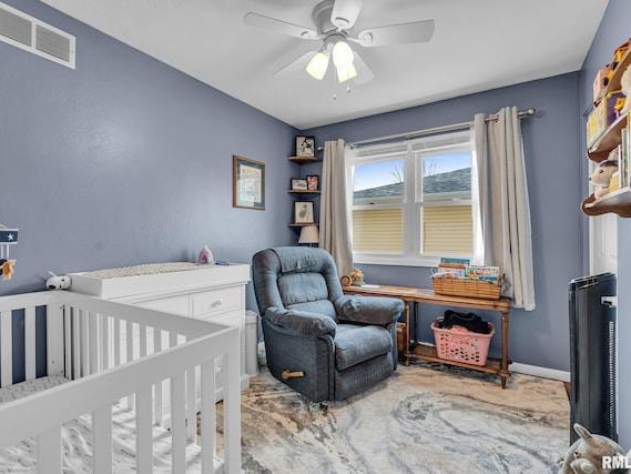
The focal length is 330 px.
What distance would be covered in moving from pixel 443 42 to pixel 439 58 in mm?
202

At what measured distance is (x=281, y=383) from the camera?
254 centimetres

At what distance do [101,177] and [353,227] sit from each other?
247 centimetres

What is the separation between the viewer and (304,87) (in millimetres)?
2848

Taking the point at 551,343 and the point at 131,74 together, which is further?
the point at 551,343

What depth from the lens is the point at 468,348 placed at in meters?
2.72

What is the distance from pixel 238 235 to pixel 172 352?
2262 mm

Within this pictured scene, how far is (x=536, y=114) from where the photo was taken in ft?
9.18

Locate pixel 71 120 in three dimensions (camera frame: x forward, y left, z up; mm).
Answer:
(1885, 1441, 686)

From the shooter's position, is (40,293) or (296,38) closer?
(40,293)

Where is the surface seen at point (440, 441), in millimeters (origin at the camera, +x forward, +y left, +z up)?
(1884, -694, -1139)

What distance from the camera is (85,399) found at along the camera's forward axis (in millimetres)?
700

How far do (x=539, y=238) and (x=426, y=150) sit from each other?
4.07ft

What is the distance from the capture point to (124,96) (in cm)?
216

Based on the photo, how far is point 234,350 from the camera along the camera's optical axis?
1133mm

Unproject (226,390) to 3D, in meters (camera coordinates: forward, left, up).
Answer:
(1.12, 0.31, -0.52)

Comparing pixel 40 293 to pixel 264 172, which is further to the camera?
pixel 264 172

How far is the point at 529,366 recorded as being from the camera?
2.83 meters

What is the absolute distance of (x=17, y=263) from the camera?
1.66 metres

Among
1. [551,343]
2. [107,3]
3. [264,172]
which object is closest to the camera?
[107,3]

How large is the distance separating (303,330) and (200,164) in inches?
63.0

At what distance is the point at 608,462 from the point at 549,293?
1.96 metres

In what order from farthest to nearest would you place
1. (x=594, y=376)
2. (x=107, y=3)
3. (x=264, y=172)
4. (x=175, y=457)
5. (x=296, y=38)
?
1. (x=264, y=172)
2. (x=296, y=38)
3. (x=107, y=3)
4. (x=594, y=376)
5. (x=175, y=457)
